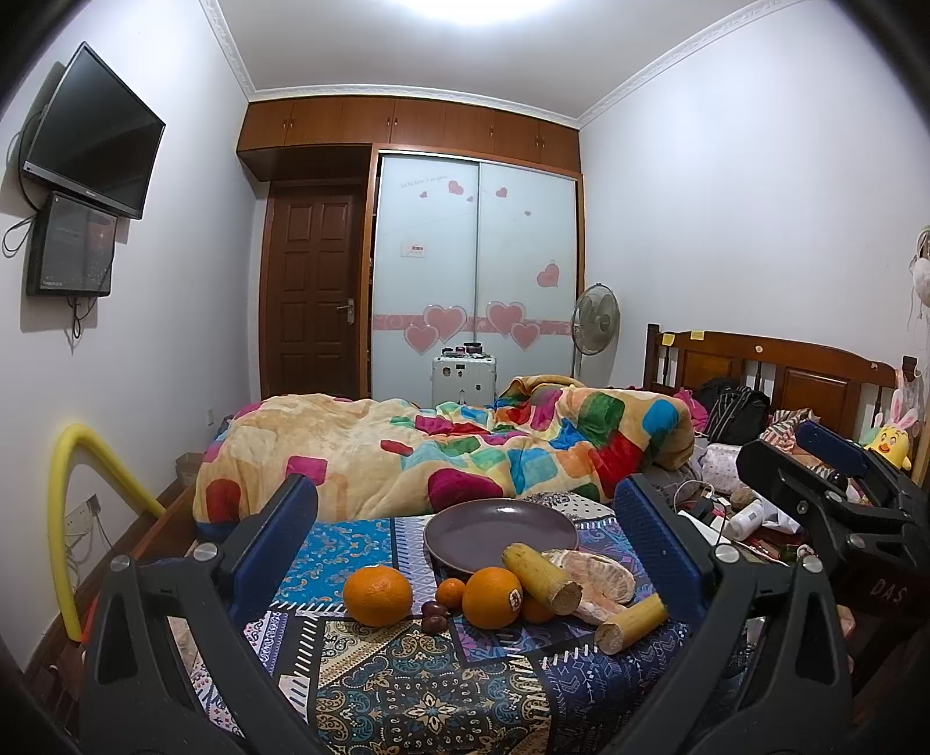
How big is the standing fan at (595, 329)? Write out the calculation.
Real size: about 42.9 cm
Edge pixels: (595, 283), (595, 355)
Size in pixels = 355 - 283 = 72 px
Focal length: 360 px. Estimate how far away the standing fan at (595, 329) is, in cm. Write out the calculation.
Distance = focal length * real size / size in pixels = 360 * 42.9 / 72 = 214.5 cm
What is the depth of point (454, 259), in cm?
227.6
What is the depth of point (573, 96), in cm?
191.4
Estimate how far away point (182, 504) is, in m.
0.547
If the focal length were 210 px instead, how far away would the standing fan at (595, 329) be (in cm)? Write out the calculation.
Distance = focal length * real size / size in pixels = 210 * 42.9 / 72 = 125.1 cm
